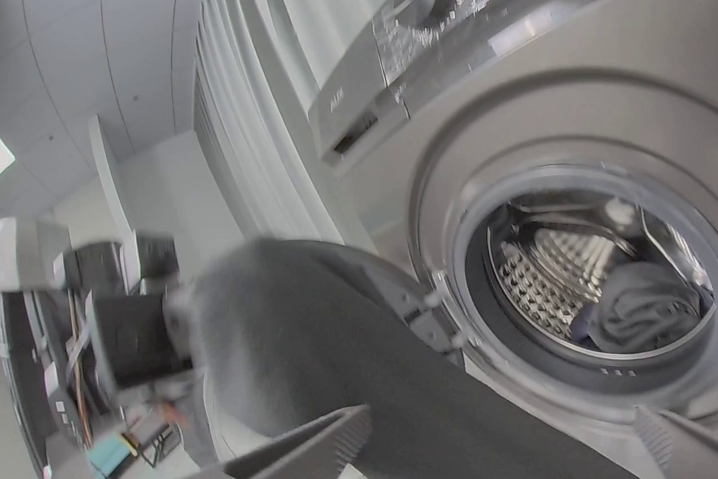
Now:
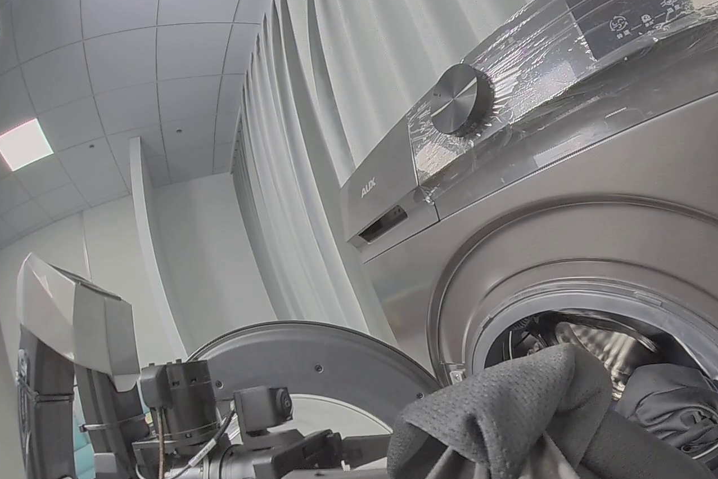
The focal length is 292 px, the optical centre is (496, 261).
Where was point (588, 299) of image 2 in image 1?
[558, 178]
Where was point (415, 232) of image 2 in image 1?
[386, 134]
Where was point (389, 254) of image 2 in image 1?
[363, 163]
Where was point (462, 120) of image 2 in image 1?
[425, 14]
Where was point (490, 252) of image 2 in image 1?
[461, 143]
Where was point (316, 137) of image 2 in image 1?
[278, 73]
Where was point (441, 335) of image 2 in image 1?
[420, 239]
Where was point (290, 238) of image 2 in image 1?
[263, 183]
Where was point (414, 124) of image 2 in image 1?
[378, 25]
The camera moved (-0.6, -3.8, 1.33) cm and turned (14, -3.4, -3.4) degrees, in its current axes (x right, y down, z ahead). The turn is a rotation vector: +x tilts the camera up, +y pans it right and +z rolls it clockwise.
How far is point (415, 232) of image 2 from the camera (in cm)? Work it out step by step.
In image 1: (386, 134)
Lens distortion: too large to triangulate
Depth by eye ≈ 32.3 cm
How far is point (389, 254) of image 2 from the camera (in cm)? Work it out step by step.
In image 1: (363, 163)
Lens distortion: too large to triangulate
Depth by eye ≈ 37.3 cm
